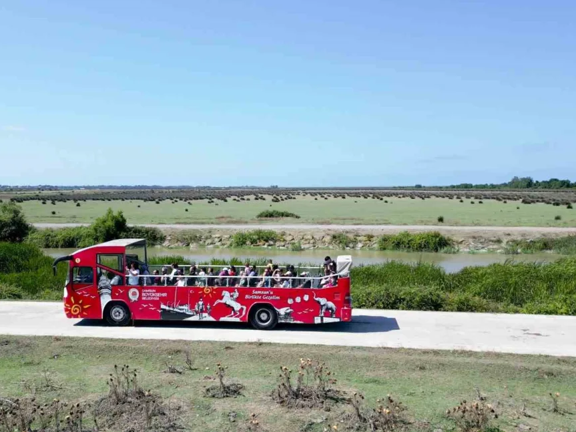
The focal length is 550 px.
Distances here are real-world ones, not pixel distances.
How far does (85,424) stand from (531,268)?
19.6m

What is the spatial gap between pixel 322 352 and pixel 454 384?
118 inches

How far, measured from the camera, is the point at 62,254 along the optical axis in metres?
37.0

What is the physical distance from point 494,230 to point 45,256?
33.6 m

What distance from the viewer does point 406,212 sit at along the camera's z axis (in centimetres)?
6942

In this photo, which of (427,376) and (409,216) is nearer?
(427,376)

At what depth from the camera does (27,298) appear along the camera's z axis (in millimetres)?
19554

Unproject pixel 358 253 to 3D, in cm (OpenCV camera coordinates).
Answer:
(478, 256, 3777)

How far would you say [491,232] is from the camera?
142 feet

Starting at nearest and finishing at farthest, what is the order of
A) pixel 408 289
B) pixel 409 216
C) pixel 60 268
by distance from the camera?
pixel 408 289, pixel 60 268, pixel 409 216

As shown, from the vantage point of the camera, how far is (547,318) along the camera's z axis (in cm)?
1636

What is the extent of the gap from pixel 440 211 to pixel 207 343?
206ft

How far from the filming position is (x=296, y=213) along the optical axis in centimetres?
6865

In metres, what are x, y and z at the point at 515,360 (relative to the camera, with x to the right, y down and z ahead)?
(4.85, 3.07, 11.89)

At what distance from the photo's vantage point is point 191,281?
1463 centimetres

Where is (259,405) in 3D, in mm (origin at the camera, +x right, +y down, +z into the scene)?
(-466, 3068, 8873)

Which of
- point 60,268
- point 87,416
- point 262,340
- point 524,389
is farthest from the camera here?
point 60,268

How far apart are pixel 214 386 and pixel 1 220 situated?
3525cm

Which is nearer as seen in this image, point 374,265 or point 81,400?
point 81,400

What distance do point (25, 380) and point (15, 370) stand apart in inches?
36.8

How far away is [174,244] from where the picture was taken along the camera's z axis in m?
42.1

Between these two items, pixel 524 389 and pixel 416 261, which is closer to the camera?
pixel 524 389

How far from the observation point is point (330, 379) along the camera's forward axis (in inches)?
382
